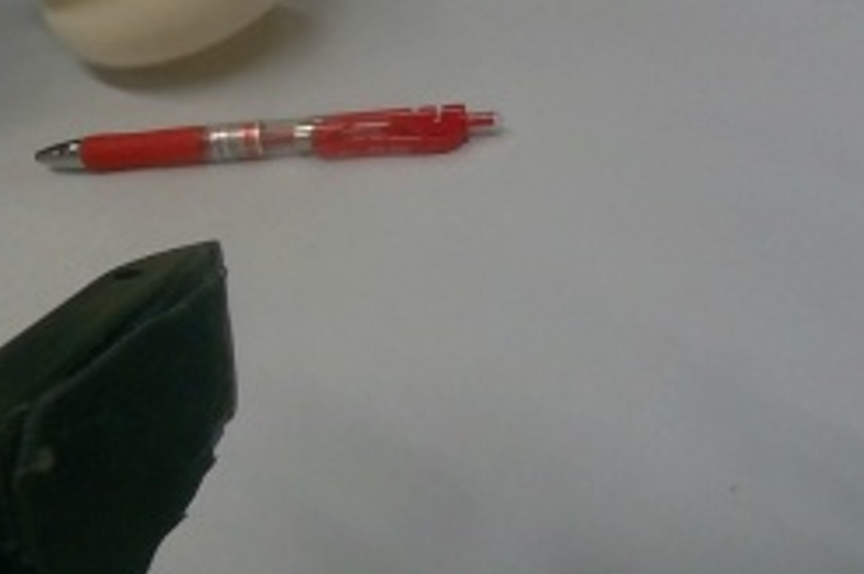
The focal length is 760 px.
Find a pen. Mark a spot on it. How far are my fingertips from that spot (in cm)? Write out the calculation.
Where the fingertips would meet: at (583, 274), depth ≈ 11.2 cm
Pen: at (425, 131), depth ≈ 24.4 cm
Forward = object depth − fingertip depth = 24.4 − 11.2 = 13.2 cm
Right of the fingertips ≈ -4.0 cm
Down from the fingertips ≈ -3.8 cm
Distance = √(forward² + right² + down²) = √(13.2² + (-4.0)² + (-3.8)²) = 14.3 cm
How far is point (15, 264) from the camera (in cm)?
21.8
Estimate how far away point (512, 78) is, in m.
0.280
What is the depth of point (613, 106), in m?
0.263
